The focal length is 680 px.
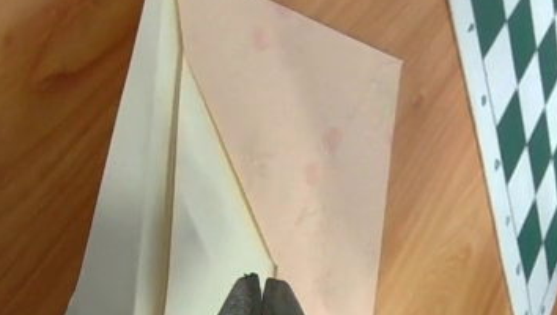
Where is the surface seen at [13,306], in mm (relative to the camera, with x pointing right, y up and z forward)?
(-51, -29, 128)

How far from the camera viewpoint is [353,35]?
225mm

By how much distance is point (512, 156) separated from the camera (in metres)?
0.358

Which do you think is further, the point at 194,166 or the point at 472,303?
the point at 472,303

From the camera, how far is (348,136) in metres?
0.225

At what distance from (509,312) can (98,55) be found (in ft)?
1.003

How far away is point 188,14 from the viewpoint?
163 mm

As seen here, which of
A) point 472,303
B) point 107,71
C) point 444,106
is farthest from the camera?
point 472,303

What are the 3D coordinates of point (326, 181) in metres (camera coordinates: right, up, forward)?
(0.015, -0.008, 0.215)

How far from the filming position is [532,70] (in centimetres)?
37.5

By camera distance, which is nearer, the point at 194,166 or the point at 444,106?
the point at 194,166

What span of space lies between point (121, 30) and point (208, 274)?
63mm

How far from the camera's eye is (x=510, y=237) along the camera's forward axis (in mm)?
363

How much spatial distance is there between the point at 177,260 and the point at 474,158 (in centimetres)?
19.6

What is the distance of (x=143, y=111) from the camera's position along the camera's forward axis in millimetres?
153

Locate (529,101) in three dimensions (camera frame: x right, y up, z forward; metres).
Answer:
(0.137, 0.030, 0.376)

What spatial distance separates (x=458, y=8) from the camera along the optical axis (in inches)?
11.44

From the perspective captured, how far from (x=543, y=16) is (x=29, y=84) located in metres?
0.328

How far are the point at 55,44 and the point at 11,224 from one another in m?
0.036

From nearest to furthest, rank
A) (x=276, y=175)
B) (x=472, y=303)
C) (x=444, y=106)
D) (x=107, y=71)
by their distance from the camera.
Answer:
1. (x=107, y=71)
2. (x=276, y=175)
3. (x=444, y=106)
4. (x=472, y=303)

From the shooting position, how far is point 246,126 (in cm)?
18.2

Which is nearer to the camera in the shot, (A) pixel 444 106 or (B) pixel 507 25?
(A) pixel 444 106

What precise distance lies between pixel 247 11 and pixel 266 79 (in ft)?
0.062
